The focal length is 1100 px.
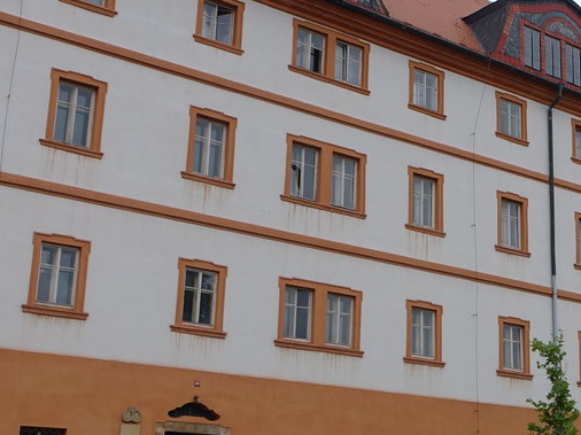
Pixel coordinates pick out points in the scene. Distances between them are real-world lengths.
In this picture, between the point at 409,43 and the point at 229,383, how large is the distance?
10.6 meters

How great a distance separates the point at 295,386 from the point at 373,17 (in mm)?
9760

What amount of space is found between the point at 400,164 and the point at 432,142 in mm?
1367

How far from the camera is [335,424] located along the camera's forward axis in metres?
24.8

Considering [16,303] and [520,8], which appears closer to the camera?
[16,303]

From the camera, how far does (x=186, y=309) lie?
2381 cm

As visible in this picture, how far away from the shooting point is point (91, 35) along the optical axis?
24.2 metres

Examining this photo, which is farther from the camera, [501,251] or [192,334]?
[501,251]

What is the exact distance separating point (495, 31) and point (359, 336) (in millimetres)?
10781

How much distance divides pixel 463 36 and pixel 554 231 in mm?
6258

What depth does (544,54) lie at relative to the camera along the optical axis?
105ft

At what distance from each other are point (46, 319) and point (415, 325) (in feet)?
30.4

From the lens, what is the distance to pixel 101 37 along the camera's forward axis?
956 inches

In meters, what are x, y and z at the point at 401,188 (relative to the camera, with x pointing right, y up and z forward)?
(2.82, 0.73, 27.84)

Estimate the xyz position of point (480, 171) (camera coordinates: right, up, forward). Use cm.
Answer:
(516, 126, 2953)

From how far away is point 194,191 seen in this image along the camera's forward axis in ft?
80.4

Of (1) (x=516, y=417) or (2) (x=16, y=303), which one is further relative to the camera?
(1) (x=516, y=417)

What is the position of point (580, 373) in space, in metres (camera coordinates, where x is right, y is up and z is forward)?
(8.05, -4.35, 29.76)

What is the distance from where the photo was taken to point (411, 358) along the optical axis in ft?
86.9

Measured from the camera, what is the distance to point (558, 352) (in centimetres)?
2414

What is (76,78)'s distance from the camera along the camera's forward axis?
2377 cm
